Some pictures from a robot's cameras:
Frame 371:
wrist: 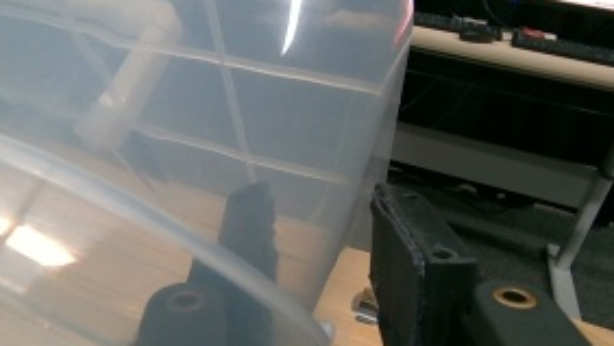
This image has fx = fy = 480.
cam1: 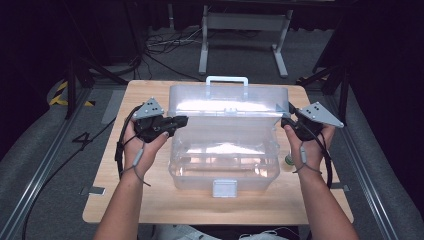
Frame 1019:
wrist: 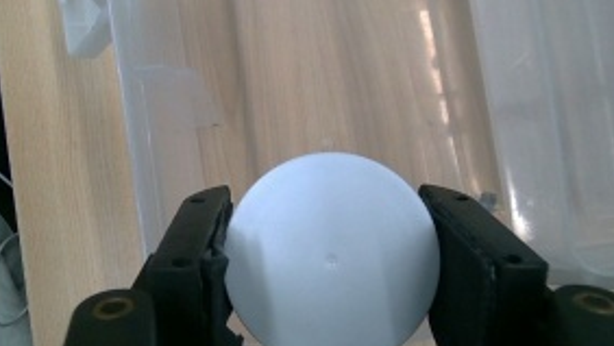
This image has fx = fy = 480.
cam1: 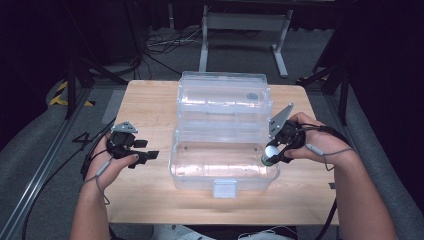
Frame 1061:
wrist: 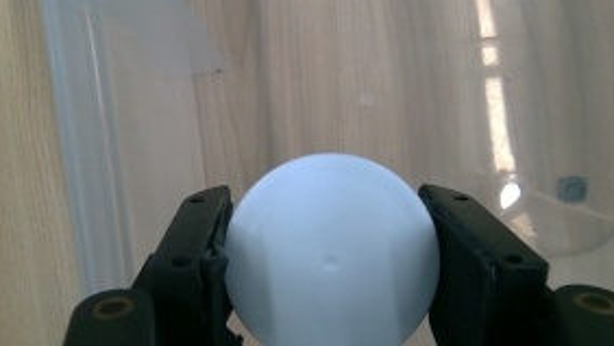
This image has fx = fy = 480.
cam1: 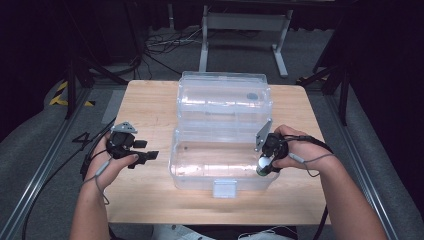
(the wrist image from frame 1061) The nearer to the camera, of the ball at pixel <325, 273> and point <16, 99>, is the ball at pixel <325, 273>.
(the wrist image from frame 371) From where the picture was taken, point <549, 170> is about 1.59 metres away.
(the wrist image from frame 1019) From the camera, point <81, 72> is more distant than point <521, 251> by 0.18 metres.
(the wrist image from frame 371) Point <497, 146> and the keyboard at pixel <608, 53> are 0.44 metres apart.
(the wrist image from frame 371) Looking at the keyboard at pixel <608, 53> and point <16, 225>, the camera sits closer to point <16, 225>.
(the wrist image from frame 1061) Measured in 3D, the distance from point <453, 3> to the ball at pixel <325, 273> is 0.15 metres.
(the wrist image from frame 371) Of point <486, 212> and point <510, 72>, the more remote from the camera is point <486, 212>.
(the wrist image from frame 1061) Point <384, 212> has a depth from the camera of 0.08 metres.
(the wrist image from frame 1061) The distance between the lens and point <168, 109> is 0.19 metres.
